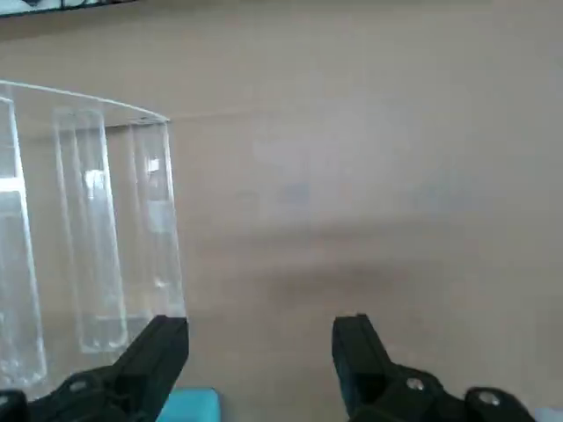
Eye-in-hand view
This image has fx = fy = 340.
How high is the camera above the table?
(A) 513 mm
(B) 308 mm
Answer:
(A) 513 mm
